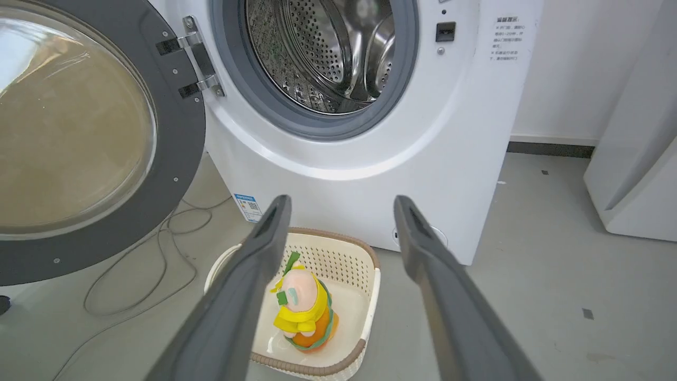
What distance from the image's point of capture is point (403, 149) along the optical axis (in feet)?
1.458

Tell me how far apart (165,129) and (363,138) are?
0.337 meters

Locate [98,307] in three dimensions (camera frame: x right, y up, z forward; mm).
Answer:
(-626, -315, 652)

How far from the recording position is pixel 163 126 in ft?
1.400

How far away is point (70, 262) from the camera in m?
0.392

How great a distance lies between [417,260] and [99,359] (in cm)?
80.3

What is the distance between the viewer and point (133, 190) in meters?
0.421

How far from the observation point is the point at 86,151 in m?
0.366

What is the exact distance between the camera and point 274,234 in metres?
0.089

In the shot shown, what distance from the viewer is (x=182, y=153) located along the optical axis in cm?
46.7

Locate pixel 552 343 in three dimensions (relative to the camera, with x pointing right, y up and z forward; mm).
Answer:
(386, -278, 444)

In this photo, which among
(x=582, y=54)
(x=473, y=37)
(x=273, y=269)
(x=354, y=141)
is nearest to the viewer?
(x=273, y=269)

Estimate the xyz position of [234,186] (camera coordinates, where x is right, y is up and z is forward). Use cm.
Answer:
(-26.8, 0.5, 67.4)

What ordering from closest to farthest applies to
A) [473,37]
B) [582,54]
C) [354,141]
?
[473,37]
[354,141]
[582,54]

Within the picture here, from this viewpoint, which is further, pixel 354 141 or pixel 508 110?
pixel 354 141

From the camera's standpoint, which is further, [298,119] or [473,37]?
[298,119]

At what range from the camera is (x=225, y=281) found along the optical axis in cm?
7.1

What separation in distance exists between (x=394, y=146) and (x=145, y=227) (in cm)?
46.7

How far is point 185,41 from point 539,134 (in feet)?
3.143

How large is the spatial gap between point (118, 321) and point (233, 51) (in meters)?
0.689

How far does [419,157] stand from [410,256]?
0.360 meters

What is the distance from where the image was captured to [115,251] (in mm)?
439

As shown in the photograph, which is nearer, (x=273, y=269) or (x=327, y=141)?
(x=273, y=269)
